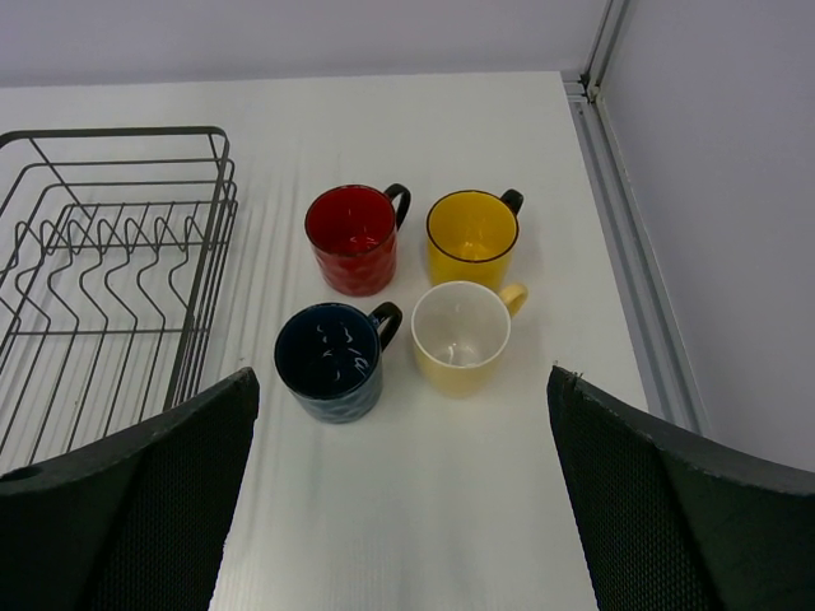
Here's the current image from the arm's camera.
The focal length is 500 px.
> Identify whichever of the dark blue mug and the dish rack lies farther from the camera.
the dish rack
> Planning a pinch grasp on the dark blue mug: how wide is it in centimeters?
9.1 centimeters
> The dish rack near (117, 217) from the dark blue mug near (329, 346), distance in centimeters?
34.1 centimeters
